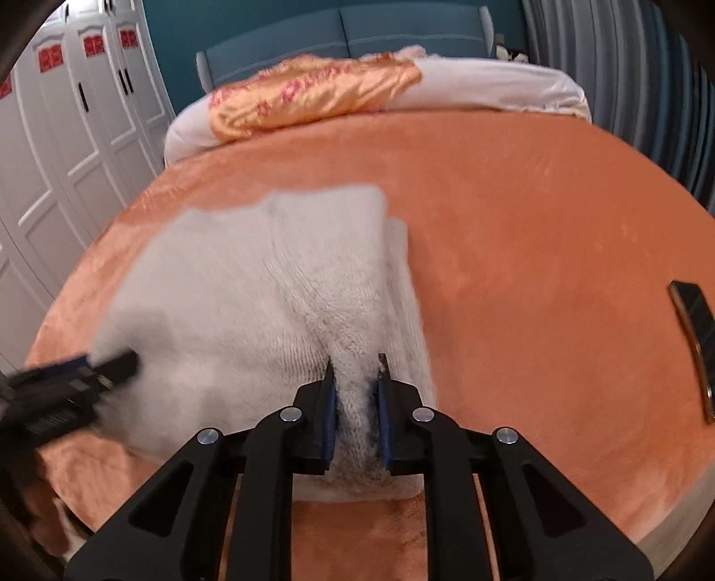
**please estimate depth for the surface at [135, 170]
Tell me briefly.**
From where the picture was taken, the surface at [135, 170] is about 117.5 cm away.

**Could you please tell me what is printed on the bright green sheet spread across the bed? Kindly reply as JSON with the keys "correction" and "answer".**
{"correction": "The sheet spread across the bed is orange, not bright green.", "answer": "It looks plain, with no printed design visible."}

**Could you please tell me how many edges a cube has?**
A cube has twelve edges.

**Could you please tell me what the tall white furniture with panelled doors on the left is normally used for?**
Storing clothes and belongings

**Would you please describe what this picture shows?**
A black gripper pinches a pale knitted garment lying on a bed in a bedroom, while another gripper is partly visible at the left.

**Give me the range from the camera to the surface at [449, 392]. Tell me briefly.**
The distance between the lens and the surface at [449, 392] is 15.8 cm.

